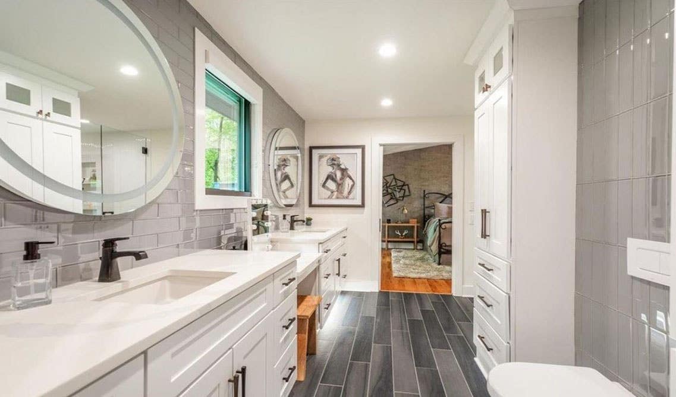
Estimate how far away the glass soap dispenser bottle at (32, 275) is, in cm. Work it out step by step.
Edges: (34, 240), (31, 307)
Physical span ≈ 19.2 cm
Span in pixels = √((34 - 31)² + (307 - 240)²) = 67 px
Focal length ≈ 290 px
Distance = focal length × physical span / span in pixels = 290 × 19.2 / 67 = 83.1 cm
